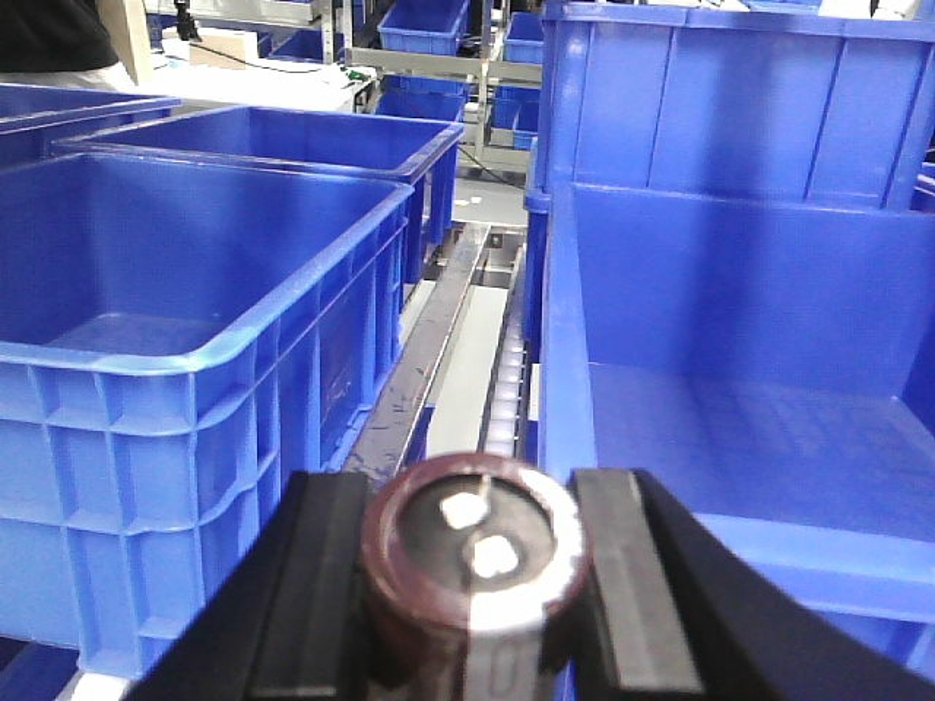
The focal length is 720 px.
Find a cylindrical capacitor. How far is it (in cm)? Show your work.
Position in the image: (475, 551)
Edges: (367, 577), (585, 577)
Size in the image = 585 - 367 = 218 px
Real size ≈ 2.4 cm
Distance from the camera = focal length · real size / size in the image = 720 · 2.4 / 218 = 7.9 cm
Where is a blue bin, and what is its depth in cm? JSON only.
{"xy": [199, 313], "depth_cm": 71.9}
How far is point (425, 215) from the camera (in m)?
0.966
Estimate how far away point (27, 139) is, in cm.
74.3
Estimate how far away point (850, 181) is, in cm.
61.6
